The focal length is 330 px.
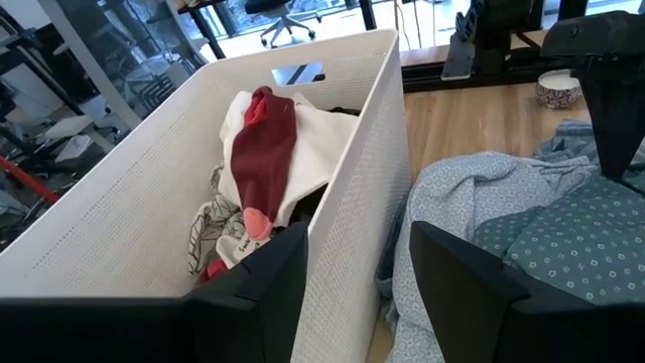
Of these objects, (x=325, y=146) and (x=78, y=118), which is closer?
(x=325, y=146)

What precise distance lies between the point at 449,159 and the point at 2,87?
4.048m

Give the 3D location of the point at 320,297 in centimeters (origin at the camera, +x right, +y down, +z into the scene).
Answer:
(-0.3, 7.6, 22.1)

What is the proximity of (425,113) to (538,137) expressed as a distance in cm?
19.6

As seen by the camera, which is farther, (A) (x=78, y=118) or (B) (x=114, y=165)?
(A) (x=78, y=118)

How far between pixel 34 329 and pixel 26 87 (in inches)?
169.83

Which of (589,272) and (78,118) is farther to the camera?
(78,118)

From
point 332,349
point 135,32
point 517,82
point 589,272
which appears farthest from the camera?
point 135,32

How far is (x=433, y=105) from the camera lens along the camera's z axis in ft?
2.059

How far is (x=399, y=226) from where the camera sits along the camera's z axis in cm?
40.1

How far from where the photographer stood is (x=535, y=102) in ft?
1.779

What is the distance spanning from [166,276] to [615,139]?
0.481m

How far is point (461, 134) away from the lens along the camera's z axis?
547mm

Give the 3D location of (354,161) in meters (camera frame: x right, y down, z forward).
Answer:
(0.023, -0.018, 0.256)

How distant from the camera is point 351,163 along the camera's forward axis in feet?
0.826

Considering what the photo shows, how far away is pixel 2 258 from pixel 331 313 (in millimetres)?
295

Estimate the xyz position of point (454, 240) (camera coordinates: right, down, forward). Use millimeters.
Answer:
(35, 15, 88)

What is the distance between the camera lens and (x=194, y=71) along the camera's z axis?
1.535m

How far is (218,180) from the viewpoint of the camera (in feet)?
1.624

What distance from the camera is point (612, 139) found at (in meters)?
0.231

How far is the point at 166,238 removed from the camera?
426 mm

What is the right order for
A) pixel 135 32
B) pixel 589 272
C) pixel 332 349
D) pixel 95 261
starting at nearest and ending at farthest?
pixel 589 272 → pixel 332 349 → pixel 95 261 → pixel 135 32

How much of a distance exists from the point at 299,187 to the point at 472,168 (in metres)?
0.179
